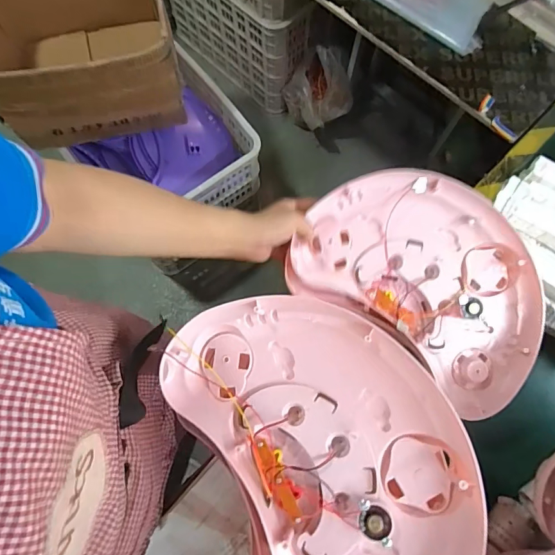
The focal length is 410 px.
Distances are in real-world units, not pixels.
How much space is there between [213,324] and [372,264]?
22.8 cm

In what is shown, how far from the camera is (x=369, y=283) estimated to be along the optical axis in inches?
20.97

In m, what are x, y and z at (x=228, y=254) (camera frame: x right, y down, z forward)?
(-0.056, -0.026, 0.471)

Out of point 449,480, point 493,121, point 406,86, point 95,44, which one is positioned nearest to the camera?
point 449,480

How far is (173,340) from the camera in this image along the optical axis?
0.419m

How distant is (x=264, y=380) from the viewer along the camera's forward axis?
42.3 centimetres

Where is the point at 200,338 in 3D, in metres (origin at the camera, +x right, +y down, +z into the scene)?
(-0.080, 0.063, 0.433)

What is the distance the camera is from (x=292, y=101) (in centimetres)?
142.0

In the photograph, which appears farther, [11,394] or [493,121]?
[493,121]

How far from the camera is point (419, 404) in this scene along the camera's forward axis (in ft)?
1.263

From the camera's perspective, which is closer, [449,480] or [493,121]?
[449,480]

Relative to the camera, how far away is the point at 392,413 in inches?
15.55

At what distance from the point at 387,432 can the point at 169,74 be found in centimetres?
86.1

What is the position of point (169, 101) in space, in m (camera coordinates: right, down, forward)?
(-0.258, -0.423, 0.985)

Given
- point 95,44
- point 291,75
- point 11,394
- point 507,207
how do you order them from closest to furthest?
point 11,394 → point 507,207 → point 95,44 → point 291,75

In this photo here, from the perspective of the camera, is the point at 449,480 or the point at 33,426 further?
the point at 449,480

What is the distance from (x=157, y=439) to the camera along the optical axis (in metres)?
0.471

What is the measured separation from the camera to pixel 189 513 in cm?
52.0

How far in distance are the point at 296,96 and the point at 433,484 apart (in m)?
1.285

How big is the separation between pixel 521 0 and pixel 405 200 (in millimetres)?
573

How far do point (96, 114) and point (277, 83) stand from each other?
700 millimetres

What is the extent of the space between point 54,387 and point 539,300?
1.773 ft

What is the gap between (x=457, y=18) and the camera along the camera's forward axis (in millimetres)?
786
